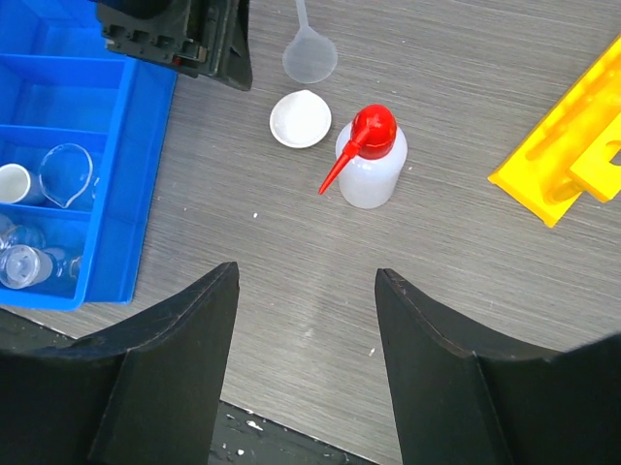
Operator: Rotating the image by a full turn, which half holds the white cup, right or left?
(1) left (2) right
Robot: (1) left
Operator: If the red-capped squeeze bottle at <372, 144> and the white cup got mixed up and traded places, where would the white cup sit relative to the red-capped squeeze bottle at <372, 144> afterward, right or left?
(1) left (2) right
Robot: (2) right
Operator: Someone who gets it right says the red-capped squeeze bottle at <372, 144> is on which side of the gripper in the camera view, right or left?
(1) right (2) left
Robot: (1) right
Operator: Relative to the yellow holed rack at <548, 186>, is the camera's pointing error a leftward one?
(1) no (2) yes
Robot: (2) yes
